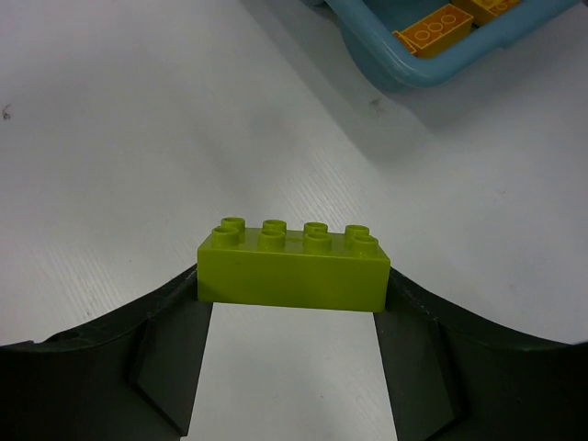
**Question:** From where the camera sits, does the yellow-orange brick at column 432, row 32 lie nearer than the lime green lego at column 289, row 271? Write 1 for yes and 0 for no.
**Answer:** 0

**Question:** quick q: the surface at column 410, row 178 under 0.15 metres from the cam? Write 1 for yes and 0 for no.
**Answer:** 0

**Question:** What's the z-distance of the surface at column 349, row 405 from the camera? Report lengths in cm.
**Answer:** Approx. 27.9 centimetres

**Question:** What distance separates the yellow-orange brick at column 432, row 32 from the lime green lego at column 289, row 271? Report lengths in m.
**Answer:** Approx. 0.316 metres

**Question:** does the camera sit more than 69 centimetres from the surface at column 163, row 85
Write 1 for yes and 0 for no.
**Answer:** 0

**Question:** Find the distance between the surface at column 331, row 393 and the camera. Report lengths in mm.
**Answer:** Approx. 281 millimetres

